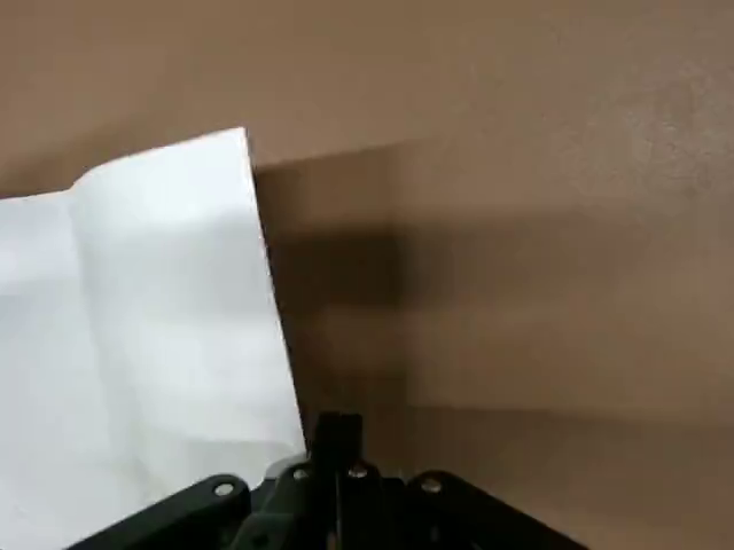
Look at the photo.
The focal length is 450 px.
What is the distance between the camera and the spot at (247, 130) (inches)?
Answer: 6.6 in
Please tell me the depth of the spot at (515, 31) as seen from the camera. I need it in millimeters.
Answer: 129 mm
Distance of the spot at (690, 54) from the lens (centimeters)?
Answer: 11.5 cm
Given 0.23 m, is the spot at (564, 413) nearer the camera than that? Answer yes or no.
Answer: yes
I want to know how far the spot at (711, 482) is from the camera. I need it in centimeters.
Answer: 12.8 cm
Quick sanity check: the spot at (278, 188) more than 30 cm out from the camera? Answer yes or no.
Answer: no
